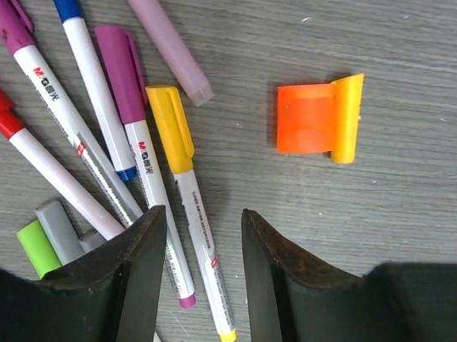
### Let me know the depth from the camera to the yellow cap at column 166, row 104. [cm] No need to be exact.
Somewhere near 15cm.

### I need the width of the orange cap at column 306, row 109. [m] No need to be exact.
It measures about 0.03m.

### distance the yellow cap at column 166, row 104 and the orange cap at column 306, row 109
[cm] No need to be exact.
I'd say 6cm.

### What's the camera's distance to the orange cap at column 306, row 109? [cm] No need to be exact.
Approximately 15cm.

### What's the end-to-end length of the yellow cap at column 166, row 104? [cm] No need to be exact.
Probably 4cm.

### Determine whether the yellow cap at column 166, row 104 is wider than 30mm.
No

